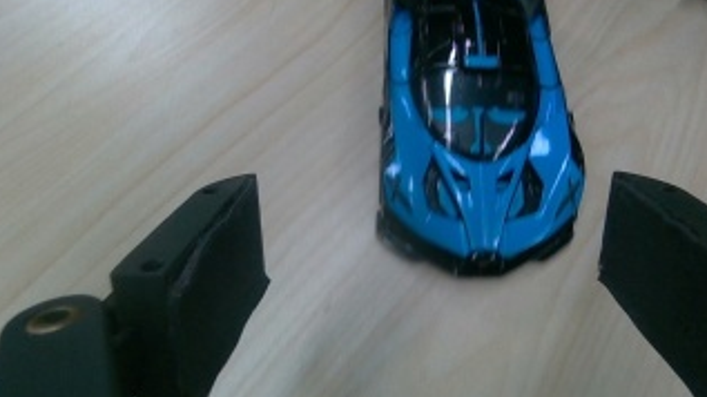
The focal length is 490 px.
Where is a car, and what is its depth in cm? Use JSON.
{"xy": [480, 123], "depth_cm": 16.3}
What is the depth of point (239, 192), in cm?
8.6
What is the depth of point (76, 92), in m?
0.194
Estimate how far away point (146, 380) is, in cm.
6.6
